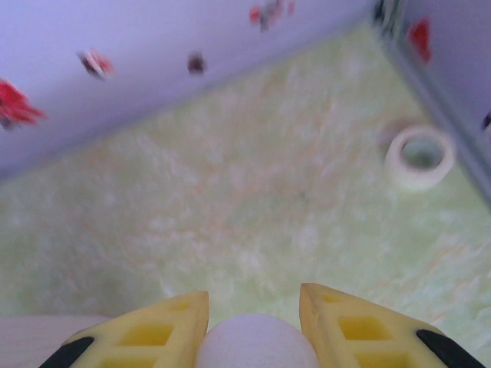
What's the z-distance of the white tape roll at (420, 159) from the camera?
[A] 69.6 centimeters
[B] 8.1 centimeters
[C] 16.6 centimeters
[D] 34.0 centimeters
[D]
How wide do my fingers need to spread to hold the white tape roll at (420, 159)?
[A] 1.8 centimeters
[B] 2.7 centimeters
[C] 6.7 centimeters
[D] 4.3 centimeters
[C]
